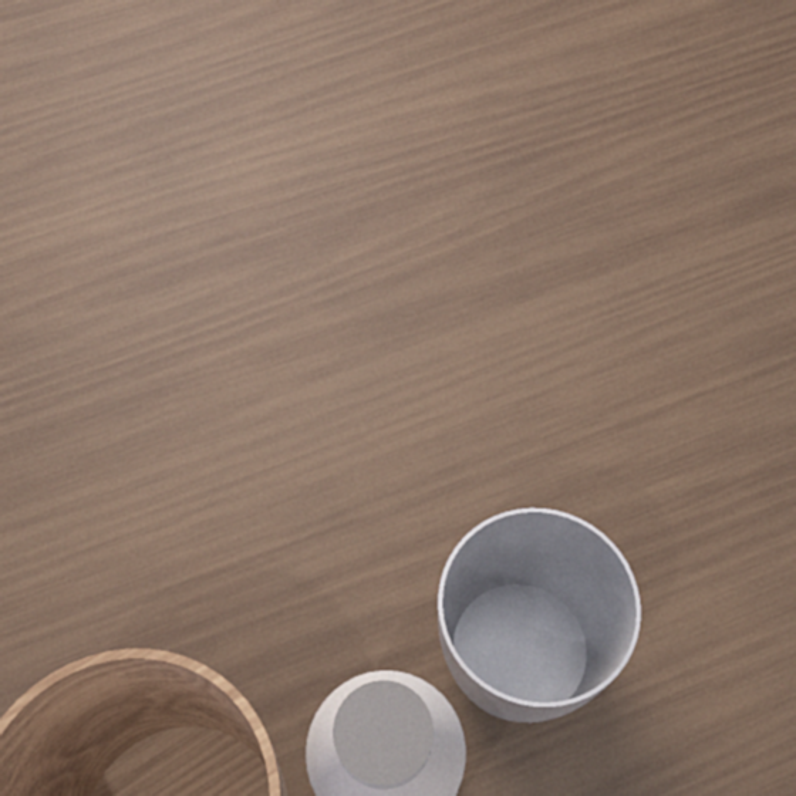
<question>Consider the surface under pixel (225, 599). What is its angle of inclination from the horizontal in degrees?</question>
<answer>0</answer>
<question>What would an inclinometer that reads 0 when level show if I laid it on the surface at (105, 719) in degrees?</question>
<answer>86</answer>
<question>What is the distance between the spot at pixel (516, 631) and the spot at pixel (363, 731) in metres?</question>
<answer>0.16</answer>
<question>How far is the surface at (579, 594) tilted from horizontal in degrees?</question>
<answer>81</answer>
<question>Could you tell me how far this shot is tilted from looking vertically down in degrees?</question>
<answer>26</answer>
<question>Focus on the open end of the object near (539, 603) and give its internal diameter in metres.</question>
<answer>0.07</answer>
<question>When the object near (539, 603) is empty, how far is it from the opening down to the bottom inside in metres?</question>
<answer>0.08</answer>
